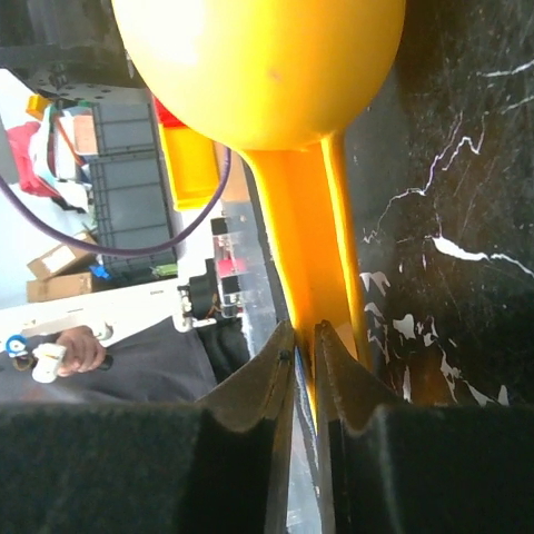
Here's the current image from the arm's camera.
How much do the fingers need to go left or right to get in line with the yellow scoop?

Left 0.6 centimeters

